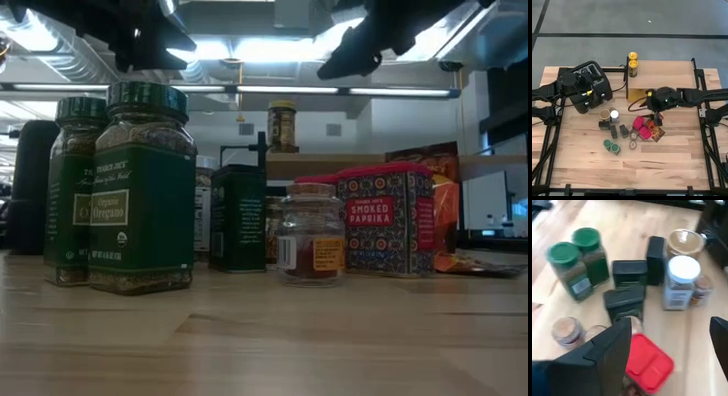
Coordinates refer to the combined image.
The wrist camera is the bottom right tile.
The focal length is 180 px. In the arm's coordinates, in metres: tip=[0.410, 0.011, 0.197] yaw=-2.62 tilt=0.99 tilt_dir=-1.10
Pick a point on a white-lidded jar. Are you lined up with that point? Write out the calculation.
White-lidded jar: at (681, 281)
Spot straight below the gripper: (656, 373)
Error right in the image ≈ 0.035 m
Error up in the image ≈ 0.122 m
Image right, in the arm's axes = (cos(yaw), sin(yaw)) = (cos(-2.62), sin(-2.62)) = (-0.867, -0.498)
Image up, in the arm's axes = (-sin(yaw), cos(yaw)) = (0.498, -0.867)
Move = error right × image right + error up × image up = 0.035 × (-0.867, -0.498) + 0.122 × (0.498, -0.867) = (0.030, -0.123) m
Target = tip + move = (0.410, 0.011) + (0.030, -0.123) = (0.440, -0.112) m
Length of the move = √(0.030² + (-0.123)²) = 0.127 m
Lined up (within 0.02 m)? 0.127 ≥ 0.02, so no
